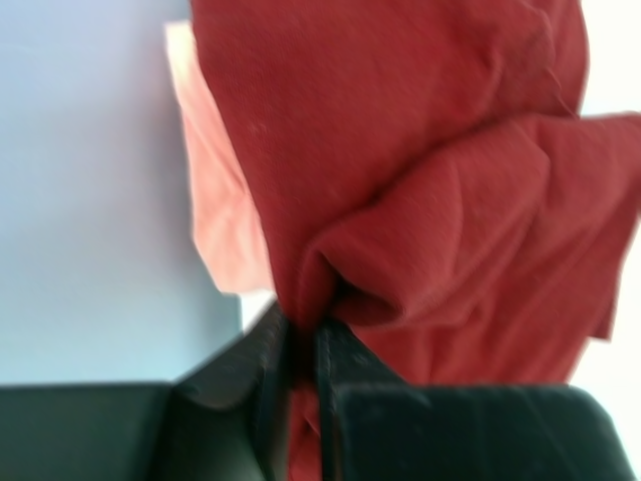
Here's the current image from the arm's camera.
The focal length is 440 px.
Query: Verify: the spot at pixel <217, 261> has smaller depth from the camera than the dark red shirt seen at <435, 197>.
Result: no
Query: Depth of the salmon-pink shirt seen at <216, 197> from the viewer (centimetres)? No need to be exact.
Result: 32
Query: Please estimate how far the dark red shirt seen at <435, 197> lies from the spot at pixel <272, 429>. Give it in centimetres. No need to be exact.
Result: 9
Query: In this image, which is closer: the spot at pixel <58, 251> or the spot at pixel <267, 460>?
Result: spot at pixel <267, 460>
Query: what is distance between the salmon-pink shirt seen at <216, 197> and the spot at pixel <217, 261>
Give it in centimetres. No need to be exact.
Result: 5
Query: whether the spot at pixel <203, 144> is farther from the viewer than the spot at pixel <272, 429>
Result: yes
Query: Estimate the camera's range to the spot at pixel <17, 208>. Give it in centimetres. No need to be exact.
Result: 24
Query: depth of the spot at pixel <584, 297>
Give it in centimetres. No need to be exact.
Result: 26
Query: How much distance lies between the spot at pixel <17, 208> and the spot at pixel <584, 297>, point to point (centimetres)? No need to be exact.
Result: 32
